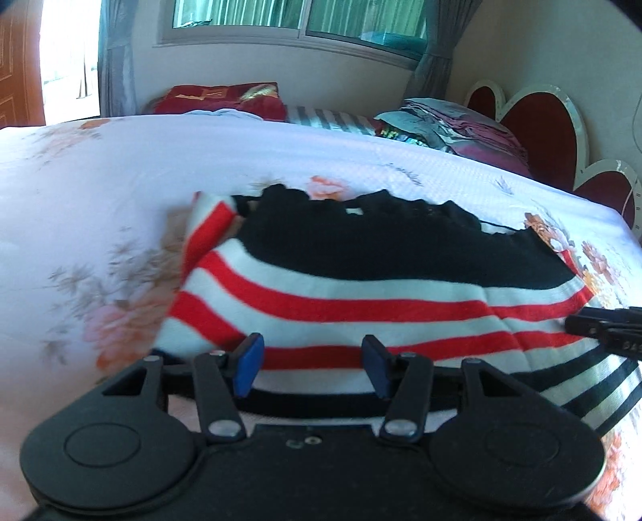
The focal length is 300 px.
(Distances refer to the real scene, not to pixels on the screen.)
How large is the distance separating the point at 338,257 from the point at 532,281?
210 millimetres

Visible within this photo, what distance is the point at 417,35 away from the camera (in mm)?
1572

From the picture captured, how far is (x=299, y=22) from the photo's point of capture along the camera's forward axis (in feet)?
4.34

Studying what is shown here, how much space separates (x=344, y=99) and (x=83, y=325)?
1.87m

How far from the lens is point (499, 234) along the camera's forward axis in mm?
315

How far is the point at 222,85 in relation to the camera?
144.9 cm

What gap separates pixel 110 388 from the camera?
0.07m

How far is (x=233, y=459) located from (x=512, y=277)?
11.25 inches

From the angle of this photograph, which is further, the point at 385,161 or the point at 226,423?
the point at 385,161

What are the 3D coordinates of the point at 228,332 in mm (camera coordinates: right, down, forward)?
(-47, 32, 154)

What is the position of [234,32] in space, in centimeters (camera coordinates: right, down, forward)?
(-47.2, -140.6, 127.7)

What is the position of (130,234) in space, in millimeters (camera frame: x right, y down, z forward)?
(-159, -32, 221)

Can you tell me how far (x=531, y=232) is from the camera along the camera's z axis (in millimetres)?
321

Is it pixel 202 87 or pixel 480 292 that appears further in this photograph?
pixel 202 87

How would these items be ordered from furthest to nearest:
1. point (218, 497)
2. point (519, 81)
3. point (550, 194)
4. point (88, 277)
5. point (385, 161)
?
point (519, 81) → point (550, 194) → point (385, 161) → point (88, 277) → point (218, 497)

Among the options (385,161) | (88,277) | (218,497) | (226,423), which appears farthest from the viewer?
(385,161)

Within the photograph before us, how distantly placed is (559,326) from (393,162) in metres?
0.32

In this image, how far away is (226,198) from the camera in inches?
9.86

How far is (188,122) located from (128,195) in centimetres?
21.8

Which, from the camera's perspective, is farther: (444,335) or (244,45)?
(244,45)

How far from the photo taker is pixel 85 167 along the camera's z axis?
10.85 inches

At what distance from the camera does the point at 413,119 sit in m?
1.15
